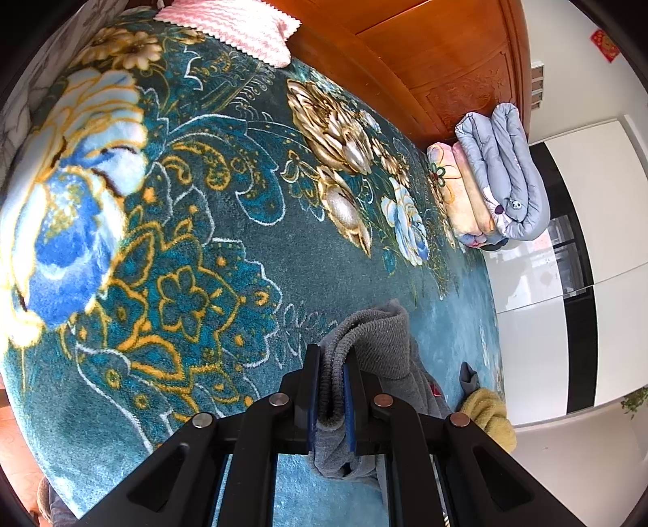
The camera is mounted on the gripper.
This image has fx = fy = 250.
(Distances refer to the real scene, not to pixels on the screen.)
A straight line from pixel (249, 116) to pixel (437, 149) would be 82.7 centimeters long.
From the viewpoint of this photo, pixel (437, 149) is 77.9 centimeters away.
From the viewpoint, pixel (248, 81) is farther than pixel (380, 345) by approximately 9.6 centimeters.
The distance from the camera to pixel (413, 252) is 46.3 centimeters.
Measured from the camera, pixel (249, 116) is 21.4 centimeters away.
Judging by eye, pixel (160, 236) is 13.1 centimeters from the camera.
